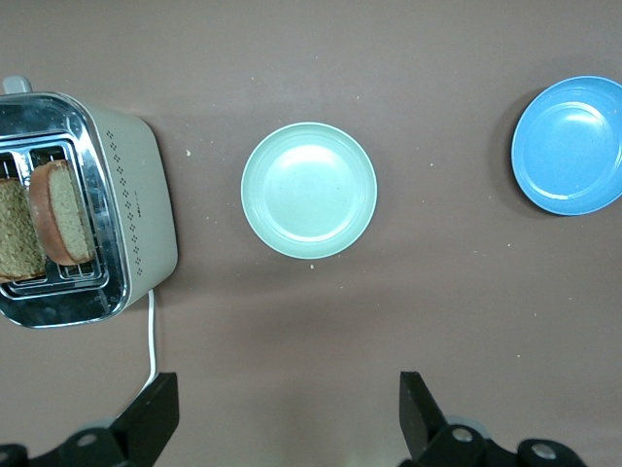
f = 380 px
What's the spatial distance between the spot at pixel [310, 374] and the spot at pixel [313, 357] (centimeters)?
Roughly 3.0cm.
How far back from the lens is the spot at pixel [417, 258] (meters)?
Roughly 0.596m.
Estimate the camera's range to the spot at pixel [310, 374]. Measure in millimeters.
Roughly 628mm.
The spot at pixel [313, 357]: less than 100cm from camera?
Yes.
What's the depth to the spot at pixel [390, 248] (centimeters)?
Roughly 59.2cm.
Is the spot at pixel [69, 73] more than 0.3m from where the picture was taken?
Yes.
